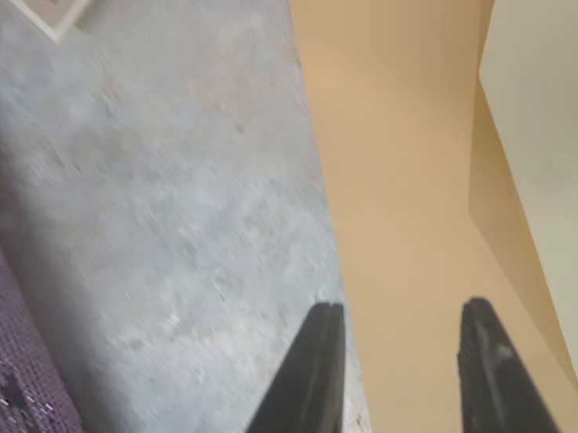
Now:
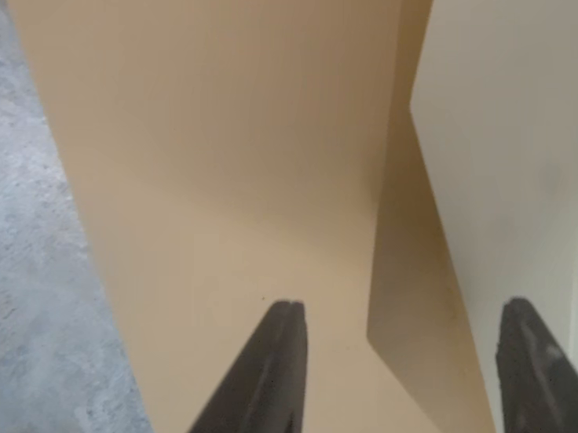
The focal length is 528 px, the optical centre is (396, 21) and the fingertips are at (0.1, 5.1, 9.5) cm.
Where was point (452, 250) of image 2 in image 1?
[519, 188]
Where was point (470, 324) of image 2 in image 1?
[530, 233]
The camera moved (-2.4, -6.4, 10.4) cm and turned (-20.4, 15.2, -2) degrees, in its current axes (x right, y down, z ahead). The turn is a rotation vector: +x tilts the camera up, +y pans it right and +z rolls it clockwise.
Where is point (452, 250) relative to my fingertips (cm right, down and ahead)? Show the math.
In image 1: (519, 188)
Lens distortion: small
With the camera's turn undone = (519, 188) rotated by (20.4, -15.2, 2) degrees = (371, -6)
Shift in y = -6 − 250 = -256 px
Pixels from centre = -6 − 21 = -27 px
Depth = (focal length × move down − pixels from centre × move ahead) ÷ shift = (528 × (-6.4) − (-27) × 10.4) ÷ (-256) = (-3379.2 − (-280.8)) ÷ (-256) = -3098.4 ÷ (-256) = 12.1 cm
Right of the camera ≈ 1.3 cm
Down from the camera ≈ 4.9 cm
Offset = (right, down, depth) − fingertips = (1.3, 4.9, 12.1) − (0.1, 5.1, 9.5) = (1.2, -0.2, 2.6) cm
Between the fingers? no
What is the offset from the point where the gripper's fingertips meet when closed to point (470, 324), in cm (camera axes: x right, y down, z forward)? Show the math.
In image 1: (530, 233)
Lens distortion: small
With the camera's turn undone = (530, 233) rotated by (20.4, -15.2, 2) degrees = (378, 32)
Shift in y = 32 − 324 = -292 px
Pixels from centre = 32 − 21 = 11 px
Depth = (focal length × move down − pixels from centre × move ahead) ÷ shift = (528 × (-6.4) − 11 × 10.4) ÷ (-292) = (-3379.2 − 114.4) ÷ (-292) = -3493.6 ÷ (-292) = 12.0 cm
Right of the camera ≈ 1.7 cm
Down from the camera ≈ 6.4 cm
Offset = (right, down, depth) − fingertips = (1.7, 6.4, 12.0) − (0.1, 5.1, 9.5) = (1.6, 1.3, 2.5) cm
Between the fingers? no
